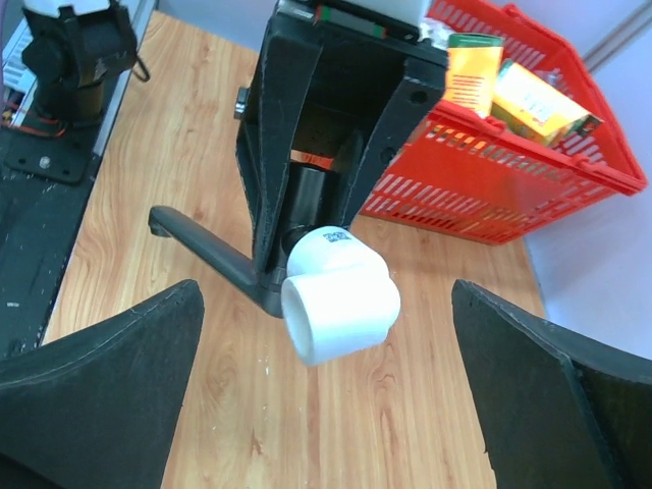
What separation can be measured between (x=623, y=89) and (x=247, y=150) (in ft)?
2.54

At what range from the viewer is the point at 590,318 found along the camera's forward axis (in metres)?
0.70

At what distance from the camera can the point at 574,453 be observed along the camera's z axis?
0.252 feet

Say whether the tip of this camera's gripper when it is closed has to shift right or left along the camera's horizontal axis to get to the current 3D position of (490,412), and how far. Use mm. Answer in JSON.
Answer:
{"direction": "right", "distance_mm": 49}

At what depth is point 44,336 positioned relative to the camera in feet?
1.28

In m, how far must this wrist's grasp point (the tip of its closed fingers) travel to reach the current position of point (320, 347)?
0.02

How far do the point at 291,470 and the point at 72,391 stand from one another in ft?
1.33

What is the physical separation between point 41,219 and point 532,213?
2.074 feet

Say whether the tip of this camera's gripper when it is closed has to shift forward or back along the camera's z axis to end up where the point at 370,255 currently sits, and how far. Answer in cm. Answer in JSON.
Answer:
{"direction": "forward", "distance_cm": 3.4}

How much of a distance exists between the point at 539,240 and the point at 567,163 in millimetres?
338

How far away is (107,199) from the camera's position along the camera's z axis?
1.572 feet

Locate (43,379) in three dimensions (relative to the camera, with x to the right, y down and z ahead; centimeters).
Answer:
(-4.6, 2.2, 7.1)

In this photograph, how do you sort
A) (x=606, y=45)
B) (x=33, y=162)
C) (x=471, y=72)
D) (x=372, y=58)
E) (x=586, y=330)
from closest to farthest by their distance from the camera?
(x=372, y=58) → (x=33, y=162) → (x=471, y=72) → (x=586, y=330) → (x=606, y=45)

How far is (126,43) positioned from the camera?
0.43 m

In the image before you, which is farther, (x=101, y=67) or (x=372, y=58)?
(x=101, y=67)

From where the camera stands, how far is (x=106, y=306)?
16.75 inches

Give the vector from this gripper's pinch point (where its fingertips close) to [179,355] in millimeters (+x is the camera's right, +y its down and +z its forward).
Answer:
(-38, 15, -22)

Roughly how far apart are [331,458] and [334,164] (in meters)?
0.35

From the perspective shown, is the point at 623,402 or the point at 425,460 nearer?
the point at 623,402

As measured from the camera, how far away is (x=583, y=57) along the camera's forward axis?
0.79 meters

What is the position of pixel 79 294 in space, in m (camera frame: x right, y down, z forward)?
(-0.236, 0.048, 0.420)

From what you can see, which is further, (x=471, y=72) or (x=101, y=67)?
(x=471, y=72)

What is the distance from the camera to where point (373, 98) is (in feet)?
0.64

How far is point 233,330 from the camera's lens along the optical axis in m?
0.47

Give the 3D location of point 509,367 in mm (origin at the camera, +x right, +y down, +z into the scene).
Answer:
(44, 30, 105)

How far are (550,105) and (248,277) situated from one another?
0.55 metres

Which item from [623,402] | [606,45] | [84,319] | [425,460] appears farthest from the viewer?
[606,45]
